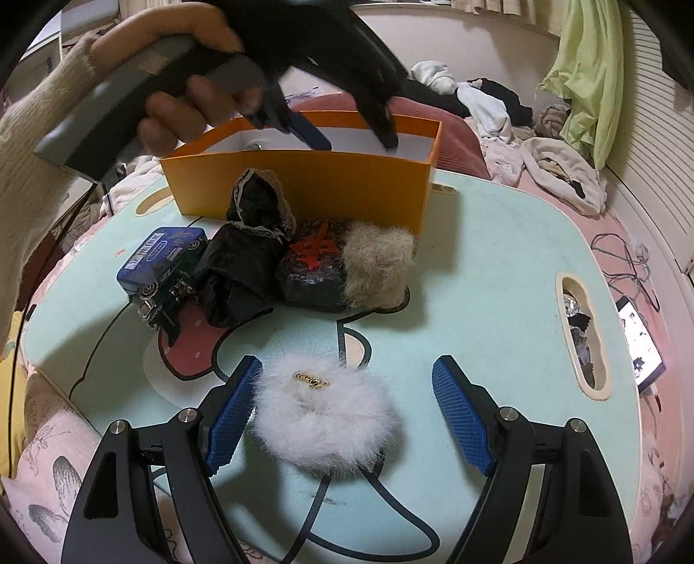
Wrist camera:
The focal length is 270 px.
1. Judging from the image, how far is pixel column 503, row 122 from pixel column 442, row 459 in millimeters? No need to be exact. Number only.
969
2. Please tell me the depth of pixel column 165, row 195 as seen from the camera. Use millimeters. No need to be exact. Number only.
311
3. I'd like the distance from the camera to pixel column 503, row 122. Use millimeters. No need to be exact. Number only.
664
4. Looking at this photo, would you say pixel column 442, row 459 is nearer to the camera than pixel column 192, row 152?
yes
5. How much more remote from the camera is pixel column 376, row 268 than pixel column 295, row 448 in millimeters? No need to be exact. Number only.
42
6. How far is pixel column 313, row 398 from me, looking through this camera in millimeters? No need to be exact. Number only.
94
